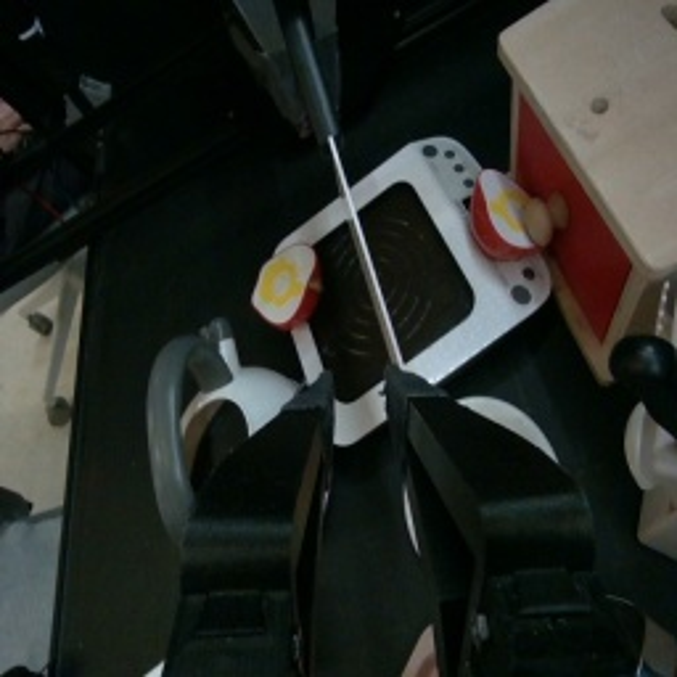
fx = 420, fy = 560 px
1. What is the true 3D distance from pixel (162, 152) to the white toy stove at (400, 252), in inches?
13.2
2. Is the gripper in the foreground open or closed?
Open
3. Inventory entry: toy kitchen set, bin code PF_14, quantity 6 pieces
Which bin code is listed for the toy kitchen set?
PF_14
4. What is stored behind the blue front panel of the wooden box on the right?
The panel is red, not blue; its contents can't be seen
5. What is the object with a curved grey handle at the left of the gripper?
A white toy kettle
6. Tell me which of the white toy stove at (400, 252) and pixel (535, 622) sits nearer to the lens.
pixel (535, 622)
